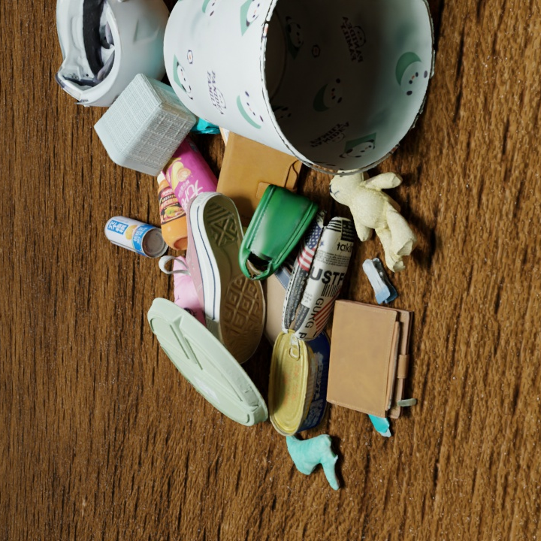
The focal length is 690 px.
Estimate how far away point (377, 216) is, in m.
0.765
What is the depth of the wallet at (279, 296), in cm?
95.4
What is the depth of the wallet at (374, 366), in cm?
83.2
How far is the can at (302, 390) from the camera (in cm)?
92.5
